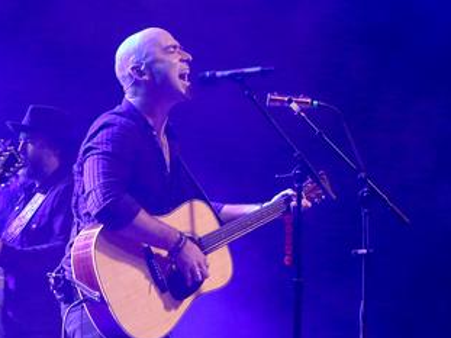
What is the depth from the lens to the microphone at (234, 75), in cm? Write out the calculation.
Edges: (196, 78), (273, 70)
Real size across the line of sight ≈ 33.0 cm
Size in the image = sqrt((273 - 196)^2 + (78 - 70)^2) = 77 px
Focal length ≈ 1380 px
Distance from the camera = focal length * real size / size in the image = 1380 * 33.0 / 77 = 591.4 cm
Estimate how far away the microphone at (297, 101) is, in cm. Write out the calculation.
Edges: (266, 99), (322, 103)
Real size across the line of sight ≈ 24.5 cm
Size in the image = sqrt((322 - 266)^2 + (103 - 99)^2) = 56 px
Distance from the camera = focal length * real size / size in the image = 1380 * 24.5 / 56 = 603.8 cm
